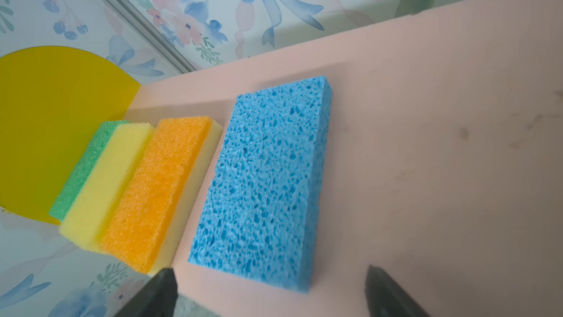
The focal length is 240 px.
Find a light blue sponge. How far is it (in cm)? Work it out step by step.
Location: (264, 184)
Opposite edges: (247, 279), (294, 82)
Span in the image = sqrt((294 - 247)^2 + (279 - 82)^2) = 203 px
Physical span: about 11.9 cm
Depth = focal length * physical span / span in the image = 240 * 11.9 / 203 = 14.1 cm
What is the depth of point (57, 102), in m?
0.285
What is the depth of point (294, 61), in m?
0.208
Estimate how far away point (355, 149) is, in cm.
14.3
